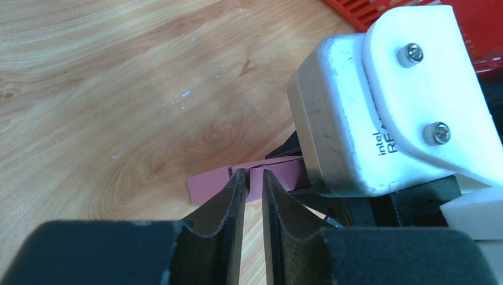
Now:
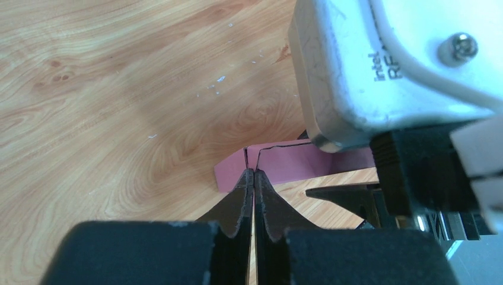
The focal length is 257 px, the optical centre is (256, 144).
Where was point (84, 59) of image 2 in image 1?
[32, 74]
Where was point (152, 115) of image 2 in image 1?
[114, 134]
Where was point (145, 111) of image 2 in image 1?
[106, 130]
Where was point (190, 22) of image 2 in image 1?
[152, 35]
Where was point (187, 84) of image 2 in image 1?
[151, 100]
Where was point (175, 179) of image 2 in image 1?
[142, 199]
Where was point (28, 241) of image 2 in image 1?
out of view
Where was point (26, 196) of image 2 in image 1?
out of view
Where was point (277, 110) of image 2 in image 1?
[242, 123]
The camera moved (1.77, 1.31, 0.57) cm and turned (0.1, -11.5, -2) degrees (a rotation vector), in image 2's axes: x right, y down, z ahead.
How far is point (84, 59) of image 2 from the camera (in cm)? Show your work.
Same point in image 1: (32, 74)
Lens distortion: small
Corrected for the turn = (32, 74) rotated by (-0.1, 11.5, 2) degrees = (112, 78)
Disparity in x = 112 - 84 = 28 px
Pixels from centre = 112 - 256 = -144 px
Depth = (focal length · move right - pixels from centre · move ahead) / disparity = (257 · 1.77 - (-144) · 0.57) / 28 = (454.89 - (-82.08)) / 28 = 536.97 / 28 = 19.2 cm
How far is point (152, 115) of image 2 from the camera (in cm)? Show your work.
Same point in image 1: (114, 134)
Lens distortion: small
Corrected for the turn = (114, 134) rotated by (-0.1, 11.5, 2) degrees = (176, 132)
Disparity in x = 176 - 152 = 24 px
Pixels from centre = 176 - 256 = -80 px
Depth = (focal length · move right - pixels from centre · move ahead) / disparity = (257 · 1.77 - (-80) · 0.57) / 24 = (454.89 - (-45.6)) / 24 = 500.49 / 24 = 20.9 cm
